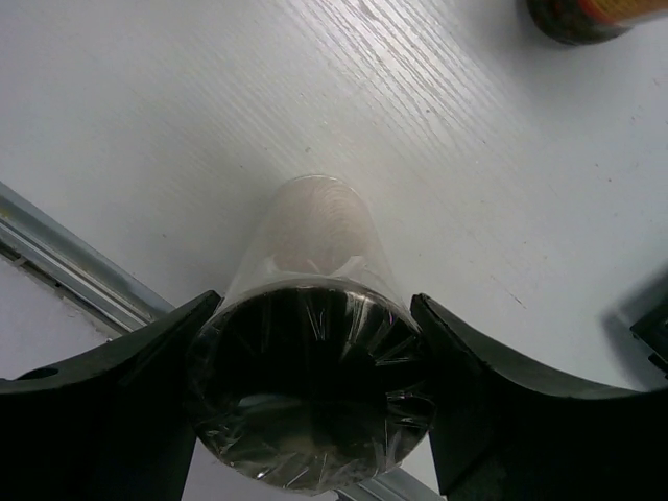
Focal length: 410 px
Please report the distance between the lens and the point at (38, 332).
0.267 metres.
Please report the distance between the lens and the point at (539, 253).
0.265 metres.
Please report the distance between the lens and the point at (174, 460).
0.106 metres.
